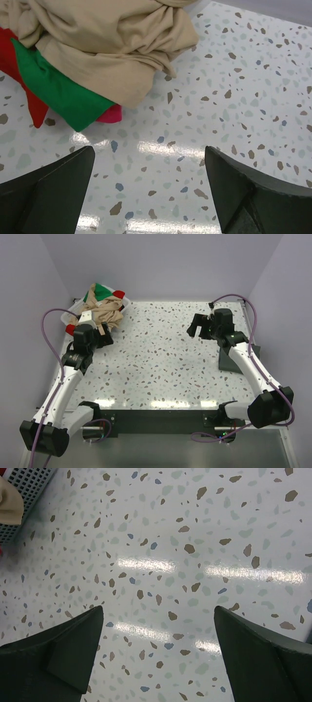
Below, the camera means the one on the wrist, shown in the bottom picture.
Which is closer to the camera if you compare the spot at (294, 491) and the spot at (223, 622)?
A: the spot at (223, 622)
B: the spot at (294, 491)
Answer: A: the spot at (223, 622)
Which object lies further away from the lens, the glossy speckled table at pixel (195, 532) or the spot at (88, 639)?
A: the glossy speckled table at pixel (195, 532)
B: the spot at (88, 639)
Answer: A: the glossy speckled table at pixel (195, 532)
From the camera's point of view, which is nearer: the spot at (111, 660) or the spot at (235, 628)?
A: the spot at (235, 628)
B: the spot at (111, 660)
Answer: A: the spot at (235, 628)
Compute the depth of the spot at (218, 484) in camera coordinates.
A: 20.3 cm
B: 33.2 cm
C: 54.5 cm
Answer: B: 33.2 cm
